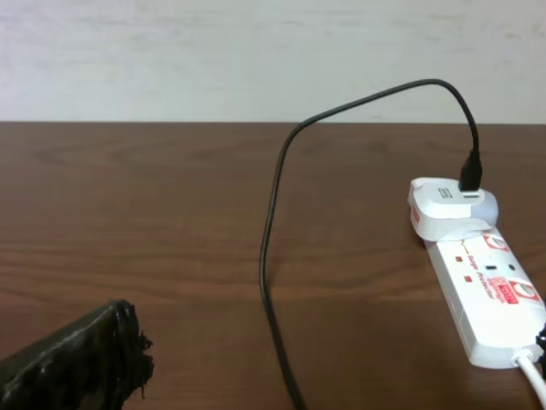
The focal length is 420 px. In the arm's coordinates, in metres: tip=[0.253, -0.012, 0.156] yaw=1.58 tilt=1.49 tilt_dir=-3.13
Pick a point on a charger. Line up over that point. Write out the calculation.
Charger: at (265, 239)
Spot straight below the gripper: below the picture
Error right in the picture ~ -0.065 m
Error up in the picture ~ 0.236 m
Picture right, in the arm's axes = (cos(yaw), sin(yaw)) = (cos(1.58), sin(1.58)) = (-0.009, 1.000)
Picture up, in the arm's axes = (-sin(yaw), cos(yaw)) = (-1.000, -0.009)
Move = error right * picture right + error up * picture up = -0.065 * (-0.009, 1.000) + 0.236 * (-1.000, -0.009) = (-0.235, -0.067) m
Target = tip + move = (0.253, -0.012) + (-0.235, -0.067) = (0.018, -0.079) m
Distance to move = sqrt((-0.235)**2 + (-0.067)**2) = 0.244 m
Lined up already (within 0.02 m)? 0.244 >= 0.02, so no
